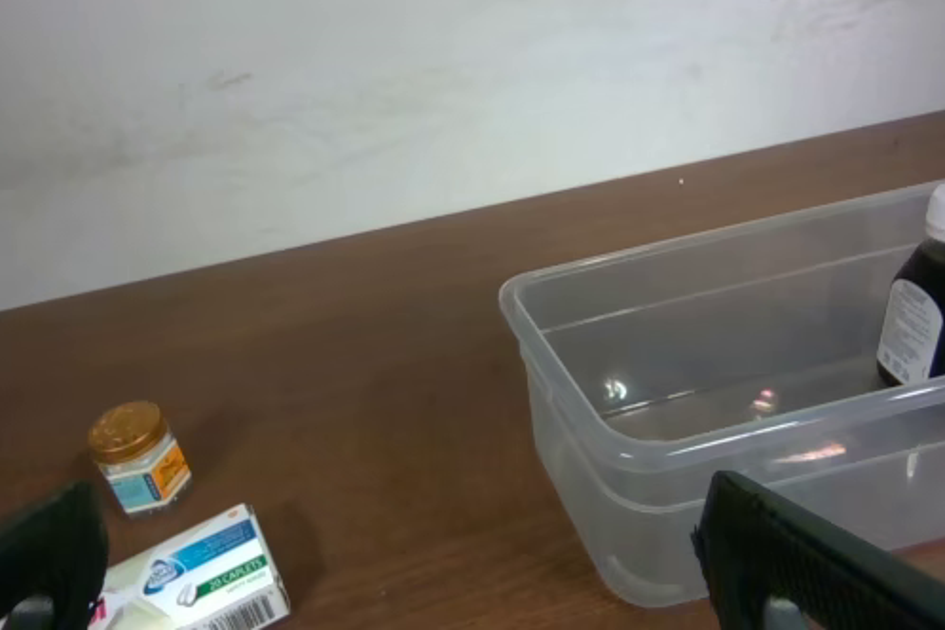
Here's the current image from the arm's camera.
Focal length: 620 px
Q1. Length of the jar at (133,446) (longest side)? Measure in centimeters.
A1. Somewhere around 5.9 cm.

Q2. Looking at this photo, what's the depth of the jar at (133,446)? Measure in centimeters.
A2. About 31.4 cm from the camera.

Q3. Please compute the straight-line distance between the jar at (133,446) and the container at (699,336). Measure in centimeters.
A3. Approximately 30.5 cm.

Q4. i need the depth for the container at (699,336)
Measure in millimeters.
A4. 335 mm or so.

